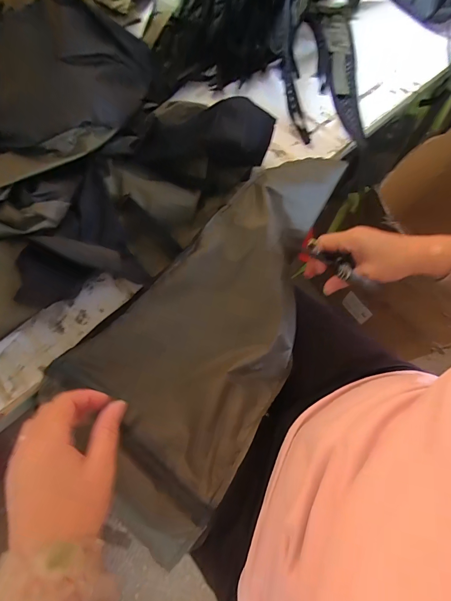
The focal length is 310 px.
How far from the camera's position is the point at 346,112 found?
532 mm

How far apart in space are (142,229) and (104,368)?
0.563 feet

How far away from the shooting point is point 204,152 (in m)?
0.41

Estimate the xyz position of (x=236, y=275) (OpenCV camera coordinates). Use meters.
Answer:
(0.013, -0.032, 0.396)

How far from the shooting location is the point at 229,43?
51.8 centimetres

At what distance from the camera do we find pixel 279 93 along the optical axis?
539 mm

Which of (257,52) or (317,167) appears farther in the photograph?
(257,52)

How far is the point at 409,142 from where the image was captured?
3.406 feet

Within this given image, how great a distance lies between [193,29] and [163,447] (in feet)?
2.01

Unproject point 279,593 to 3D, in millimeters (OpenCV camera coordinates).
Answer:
(45, 244, 260)

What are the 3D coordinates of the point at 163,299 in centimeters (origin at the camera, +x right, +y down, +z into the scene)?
(-7.4, -0.1, 37.5)

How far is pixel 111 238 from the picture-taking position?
15.33 inches

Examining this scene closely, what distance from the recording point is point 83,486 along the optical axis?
226mm

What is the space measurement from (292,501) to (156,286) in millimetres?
263

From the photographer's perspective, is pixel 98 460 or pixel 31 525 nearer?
pixel 31 525

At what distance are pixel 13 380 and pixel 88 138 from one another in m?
0.28

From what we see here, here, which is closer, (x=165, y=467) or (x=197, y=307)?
(x=165, y=467)

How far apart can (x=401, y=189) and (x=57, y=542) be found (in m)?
1.22

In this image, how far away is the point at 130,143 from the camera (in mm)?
393

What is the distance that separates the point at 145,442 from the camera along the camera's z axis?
341 millimetres

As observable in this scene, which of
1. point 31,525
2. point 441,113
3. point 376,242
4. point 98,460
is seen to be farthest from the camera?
point 441,113

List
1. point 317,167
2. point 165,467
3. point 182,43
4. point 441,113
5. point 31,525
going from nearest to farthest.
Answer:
point 31,525, point 165,467, point 317,167, point 182,43, point 441,113

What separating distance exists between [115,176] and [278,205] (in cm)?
21.1
